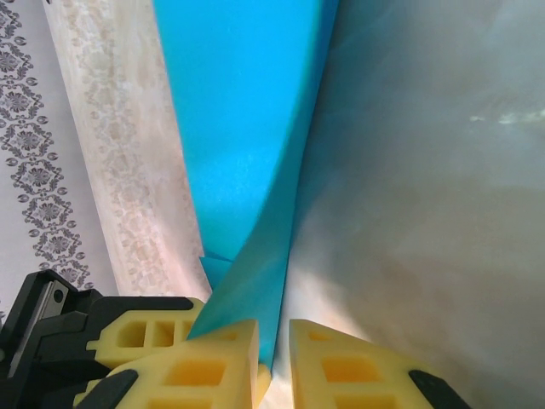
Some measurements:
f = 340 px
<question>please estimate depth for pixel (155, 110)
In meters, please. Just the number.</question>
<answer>0.191</answer>
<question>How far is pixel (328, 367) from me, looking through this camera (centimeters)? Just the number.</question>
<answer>7.1</answer>
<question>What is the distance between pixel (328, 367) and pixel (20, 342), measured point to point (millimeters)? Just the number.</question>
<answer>116</answer>
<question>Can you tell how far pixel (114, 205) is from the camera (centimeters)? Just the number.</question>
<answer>39.0</answer>
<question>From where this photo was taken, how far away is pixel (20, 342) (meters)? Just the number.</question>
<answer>0.121</answer>
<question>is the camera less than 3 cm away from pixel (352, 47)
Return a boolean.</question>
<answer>false</answer>
